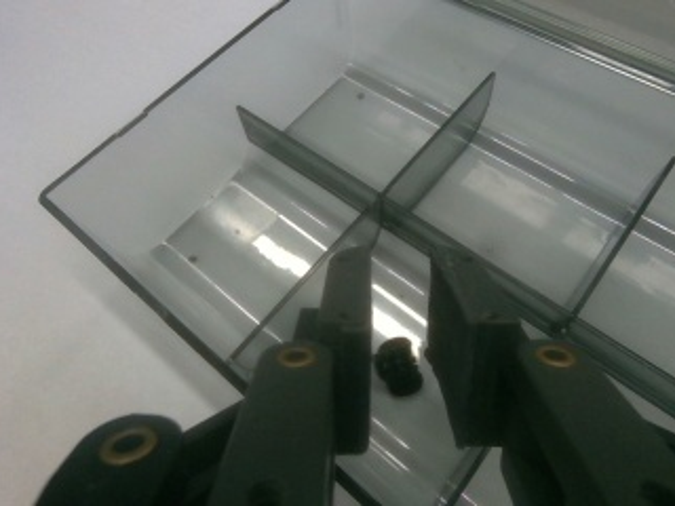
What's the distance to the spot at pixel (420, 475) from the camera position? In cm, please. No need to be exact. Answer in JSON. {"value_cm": 12}
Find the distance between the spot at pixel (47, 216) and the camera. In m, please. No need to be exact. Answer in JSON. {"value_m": 0.17}
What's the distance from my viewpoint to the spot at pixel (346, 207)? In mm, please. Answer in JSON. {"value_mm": 157}
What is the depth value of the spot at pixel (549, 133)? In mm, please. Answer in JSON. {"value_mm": 163}
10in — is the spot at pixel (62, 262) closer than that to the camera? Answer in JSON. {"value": true}
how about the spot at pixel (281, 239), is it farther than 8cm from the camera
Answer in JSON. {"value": true}
